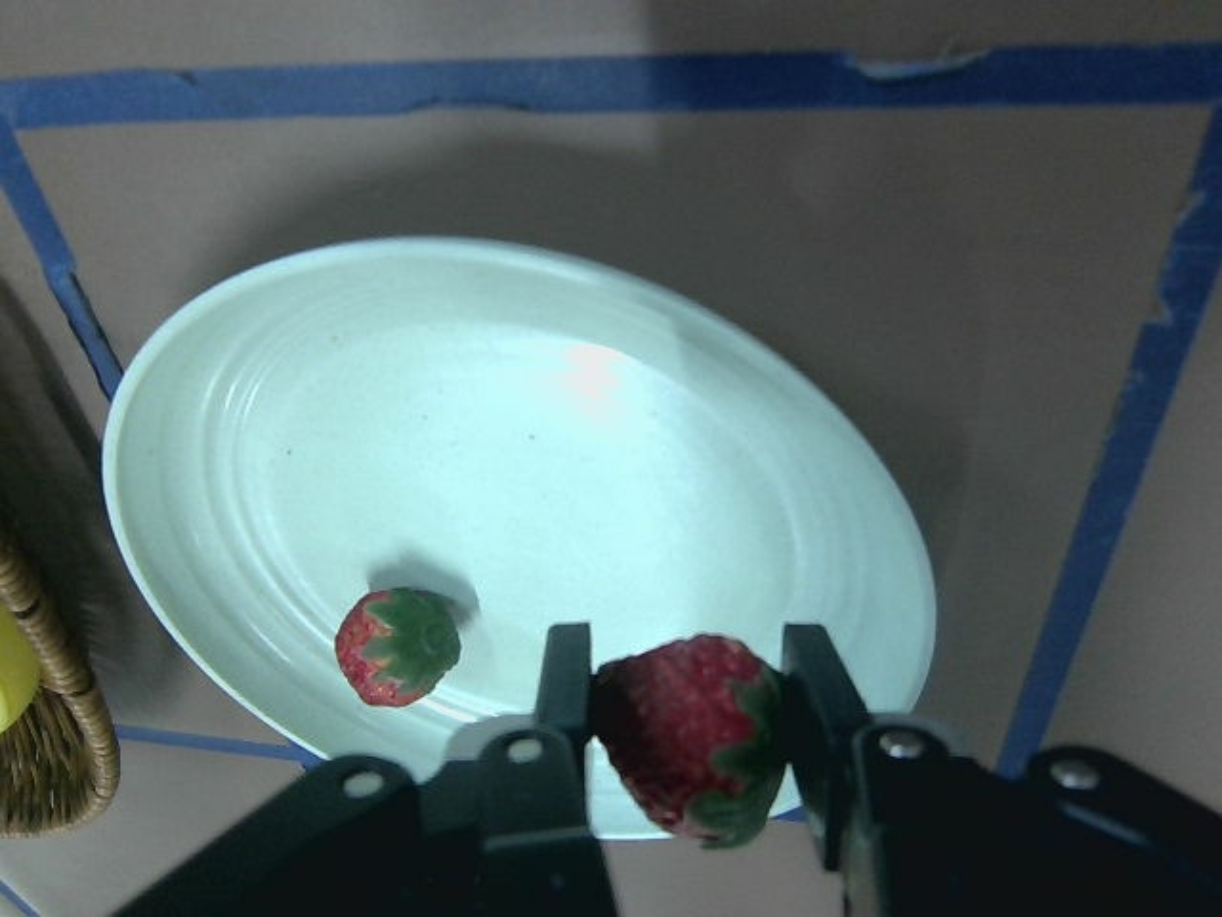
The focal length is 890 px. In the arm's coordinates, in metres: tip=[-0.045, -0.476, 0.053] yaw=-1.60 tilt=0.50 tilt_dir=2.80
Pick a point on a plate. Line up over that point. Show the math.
Plate: pixel (520, 430)
Going straight down, the gripper lands at: (690, 672)
Offset right in the image ≈ -0.045 m
Offset up in the image ≈ 0.007 m
Image right, in the arm's axes = (cos(yaw), sin(yaw)) = (cos(-1.60), sin(-1.60)) = (-0.029, -1.000)
Image up, in the arm's axes = (-sin(yaw), cos(yaw)) = (1.000, -0.029)
Move = offset right · image right + offset up · image up = -0.045 · (-0.029, -1.000) + 0.007 · (1.000, -0.029) = (0.008, 0.045) m
Target = tip + move = (-0.045, -0.476) + (0.008, 0.045) = (-0.037, -0.431) m
Distance to move = √(0.008² + 0.045²) = 0.046 m
Lined up before moving (within 0.02 m)? 0.046 ≥ 0.02, so no
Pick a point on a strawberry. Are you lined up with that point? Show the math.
Strawberry: pixel (684, 715)
Going straight down, the gripper lands at: (690, 672)
Offset right in the image ≈ 0.002 m
Offset up in the image ≈ 0.017 m (as if seen from straight overhead; perspective puts the point's pixel below the landing spot)
Image right, in the arm's axes = (cos(yaw), sin(yaw)) = (cos(-1.60), sin(-1.60)) = (-0.029, -1.000)
Image up, in the arm's axes = (-sin(yaw), cos(yaw)) = (1.000, -0.029)
Move = offset right · image right + offset up · image up = 0.002 · (-0.029, -1.000) + 0.017 · (1.000, -0.029) = (0.017, -0.002) m
Target = tip + move = (-0.045, -0.476) + (0.017, -0.002) = (-0.028, -0.478) m
Distance to move = √(0.017² + (-0.002)²) = 0.017 m
Lined up (within 0.02 m)? 0.017 < 0.02, so yes
